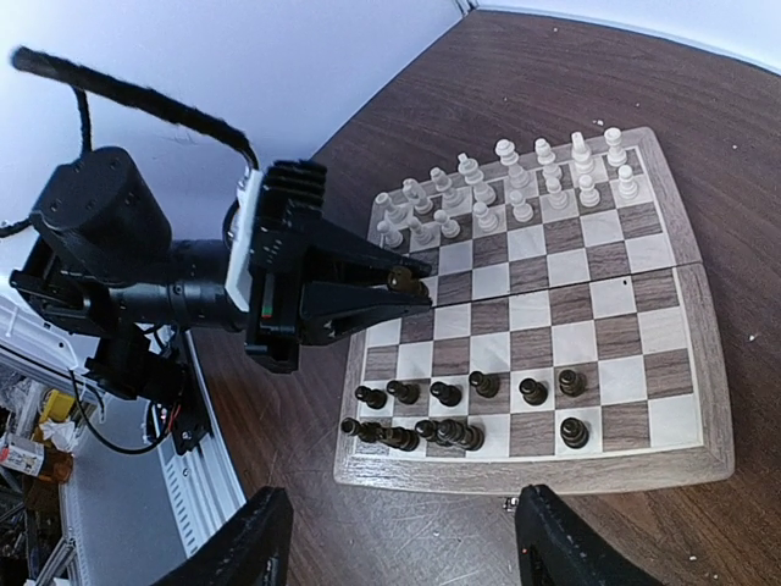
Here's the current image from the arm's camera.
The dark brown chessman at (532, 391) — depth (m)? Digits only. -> 0.237
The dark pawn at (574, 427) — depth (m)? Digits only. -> 0.225
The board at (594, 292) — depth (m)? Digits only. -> 0.267
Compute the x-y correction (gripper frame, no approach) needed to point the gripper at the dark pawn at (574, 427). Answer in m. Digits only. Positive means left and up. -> (-0.105, -0.080)
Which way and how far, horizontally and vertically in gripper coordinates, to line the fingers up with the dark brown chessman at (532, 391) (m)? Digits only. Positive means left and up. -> (-0.080, -0.065)
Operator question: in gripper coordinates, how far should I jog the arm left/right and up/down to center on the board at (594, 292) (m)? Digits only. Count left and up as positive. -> (-0.136, -0.022)
